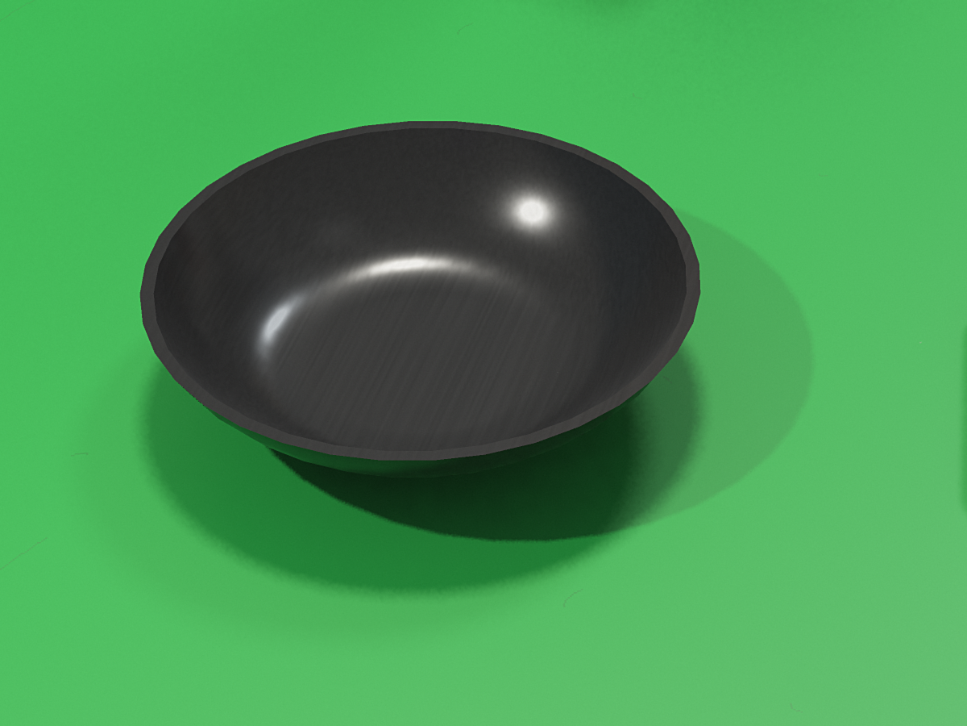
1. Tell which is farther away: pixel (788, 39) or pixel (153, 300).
Pixel (788, 39) is more distant.
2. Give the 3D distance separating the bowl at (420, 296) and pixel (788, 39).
Straight line: 0.142m.
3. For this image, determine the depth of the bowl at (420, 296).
Approximately 0.713m.
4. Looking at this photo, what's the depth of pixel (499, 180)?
About 0.724m from the camera.
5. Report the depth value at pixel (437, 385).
0.688m, roughly.
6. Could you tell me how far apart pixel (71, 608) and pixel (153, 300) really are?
Around 0.074m.
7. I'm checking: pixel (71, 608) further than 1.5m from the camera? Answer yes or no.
no
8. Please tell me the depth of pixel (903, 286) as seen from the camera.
Looks like 0.718m.
